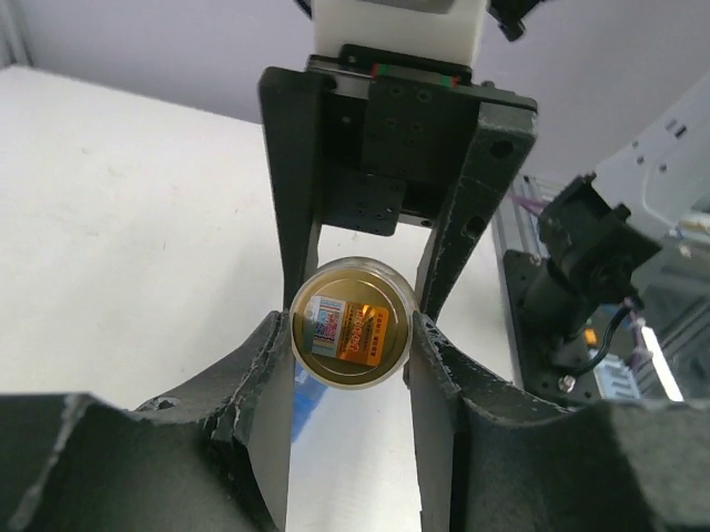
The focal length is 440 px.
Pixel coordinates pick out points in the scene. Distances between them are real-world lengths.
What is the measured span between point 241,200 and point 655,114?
571 millimetres

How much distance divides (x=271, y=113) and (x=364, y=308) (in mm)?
79

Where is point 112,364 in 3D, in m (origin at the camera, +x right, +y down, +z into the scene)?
(-0.182, 0.070, 0.323)

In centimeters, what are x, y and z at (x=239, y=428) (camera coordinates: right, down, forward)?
(-1.8, 2.4, 6.6)

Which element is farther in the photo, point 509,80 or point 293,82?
point 509,80

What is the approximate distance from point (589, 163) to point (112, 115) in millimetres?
680

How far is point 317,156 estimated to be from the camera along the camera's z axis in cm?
17.0

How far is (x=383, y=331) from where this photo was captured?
13.5cm

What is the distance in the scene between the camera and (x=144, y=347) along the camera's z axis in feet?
1.110

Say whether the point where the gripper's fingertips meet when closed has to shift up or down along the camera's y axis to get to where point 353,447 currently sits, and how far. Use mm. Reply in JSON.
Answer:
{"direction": "down", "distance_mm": 110}

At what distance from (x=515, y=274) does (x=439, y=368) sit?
16.66 inches

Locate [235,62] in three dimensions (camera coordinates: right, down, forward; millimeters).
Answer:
(-170, -296, 615)

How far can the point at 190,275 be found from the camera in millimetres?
400

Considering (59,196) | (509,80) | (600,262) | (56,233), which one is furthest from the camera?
(509,80)

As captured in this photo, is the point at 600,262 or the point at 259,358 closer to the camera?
the point at 259,358

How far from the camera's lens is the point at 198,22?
58.6cm

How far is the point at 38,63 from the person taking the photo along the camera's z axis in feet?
2.124

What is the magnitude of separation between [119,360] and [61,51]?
1.835 feet

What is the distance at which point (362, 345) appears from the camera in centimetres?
13.6

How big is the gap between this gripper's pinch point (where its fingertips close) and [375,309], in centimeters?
1.6

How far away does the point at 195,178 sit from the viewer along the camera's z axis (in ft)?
1.654

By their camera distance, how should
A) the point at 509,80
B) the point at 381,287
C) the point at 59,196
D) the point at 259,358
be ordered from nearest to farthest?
the point at 259,358 < the point at 381,287 < the point at 59,196 < the point at 509,80

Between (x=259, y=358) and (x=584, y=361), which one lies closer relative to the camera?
(x=259, y=358)

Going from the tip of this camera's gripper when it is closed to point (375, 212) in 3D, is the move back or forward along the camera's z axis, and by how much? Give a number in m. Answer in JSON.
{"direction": "forward", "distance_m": 0.068}

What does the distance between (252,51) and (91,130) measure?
0.774ft

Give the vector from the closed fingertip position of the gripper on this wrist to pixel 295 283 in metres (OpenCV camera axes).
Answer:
(-0.026, -0.013, 0.037)

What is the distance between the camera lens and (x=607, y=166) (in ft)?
1.158
